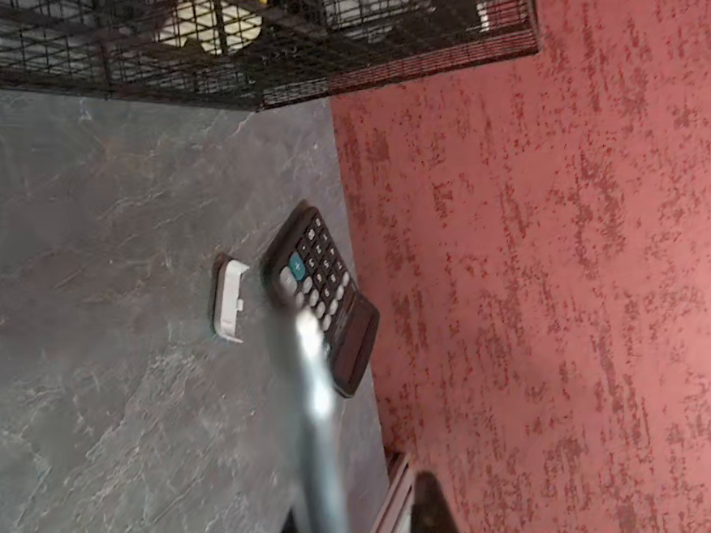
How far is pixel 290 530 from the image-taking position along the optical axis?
0.082 metres

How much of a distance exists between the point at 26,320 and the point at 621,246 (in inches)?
23.13

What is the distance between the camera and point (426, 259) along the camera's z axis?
0.714m

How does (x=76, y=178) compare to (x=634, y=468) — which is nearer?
(x=76, y=178)

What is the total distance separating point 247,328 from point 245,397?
0.160 ft

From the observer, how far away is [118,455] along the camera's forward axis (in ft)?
1.074

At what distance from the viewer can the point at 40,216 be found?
0.939ft

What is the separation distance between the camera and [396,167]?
0.700m

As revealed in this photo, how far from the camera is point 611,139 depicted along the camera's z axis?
0.606 meters

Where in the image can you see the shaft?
[321, 472]

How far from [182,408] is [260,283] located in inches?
4.97

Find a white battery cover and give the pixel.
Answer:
(228,298)

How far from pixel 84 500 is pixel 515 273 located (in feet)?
1.687

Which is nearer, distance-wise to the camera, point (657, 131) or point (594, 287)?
point (657, 131)

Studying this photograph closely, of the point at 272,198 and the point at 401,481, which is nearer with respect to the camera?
the point at 272,198

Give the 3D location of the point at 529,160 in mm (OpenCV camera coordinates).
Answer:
(209, -121, 641)

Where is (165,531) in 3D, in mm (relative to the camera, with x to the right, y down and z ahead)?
(-116, 149, 359)

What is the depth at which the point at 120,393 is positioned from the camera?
0.330 metres

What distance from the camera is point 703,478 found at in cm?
65.6
